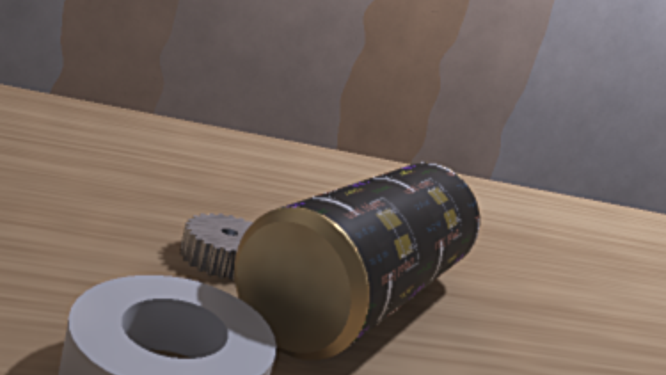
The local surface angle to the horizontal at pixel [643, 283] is 0°.
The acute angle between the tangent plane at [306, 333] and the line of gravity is 0°.
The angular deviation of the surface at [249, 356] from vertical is 90°.
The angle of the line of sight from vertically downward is 73°.
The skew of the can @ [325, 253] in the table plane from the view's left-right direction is 61°.
